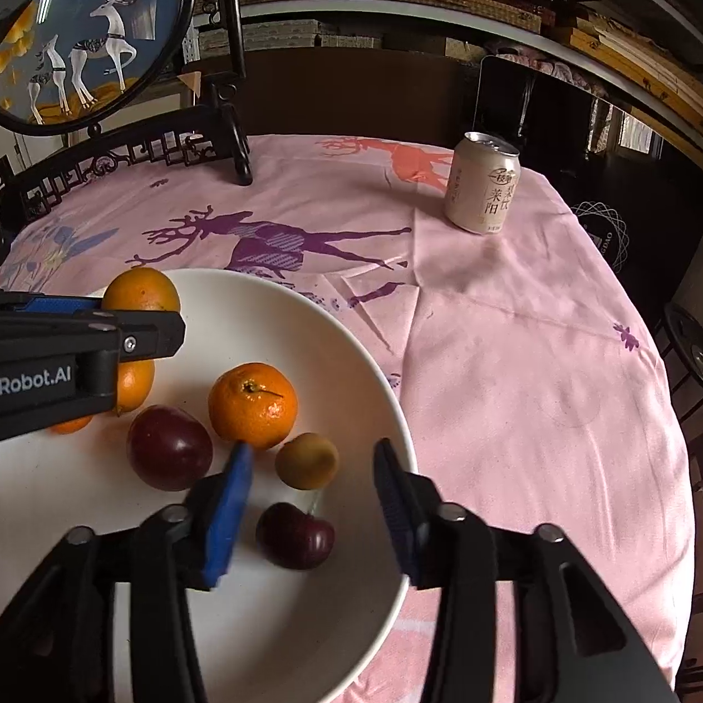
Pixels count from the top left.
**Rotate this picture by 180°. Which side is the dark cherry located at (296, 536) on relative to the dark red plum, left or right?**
left

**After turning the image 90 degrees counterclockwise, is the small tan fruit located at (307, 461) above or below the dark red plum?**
above

